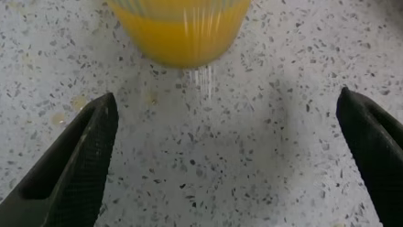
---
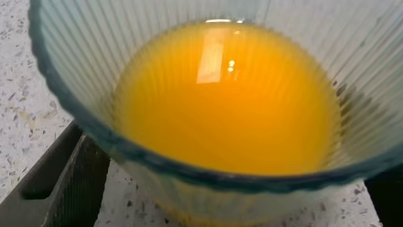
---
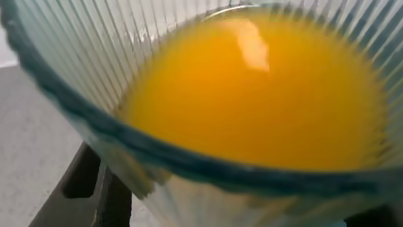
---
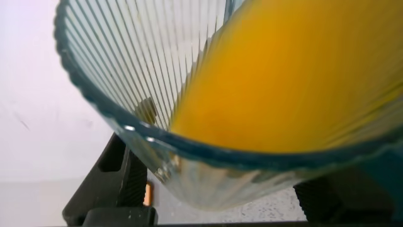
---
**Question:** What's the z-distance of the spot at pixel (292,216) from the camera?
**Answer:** approx. 26.5cm

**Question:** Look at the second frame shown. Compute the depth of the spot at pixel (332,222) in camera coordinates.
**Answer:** approx. 14.0cm

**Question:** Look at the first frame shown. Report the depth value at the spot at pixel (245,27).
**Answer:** approx. 18.7cm

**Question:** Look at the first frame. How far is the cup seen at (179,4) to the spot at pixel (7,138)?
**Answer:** approx. 13.6cm

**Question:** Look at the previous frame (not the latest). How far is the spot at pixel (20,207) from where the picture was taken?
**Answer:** approx. 38.1cm

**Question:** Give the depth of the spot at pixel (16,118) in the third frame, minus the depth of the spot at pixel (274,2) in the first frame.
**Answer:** 29.2cm

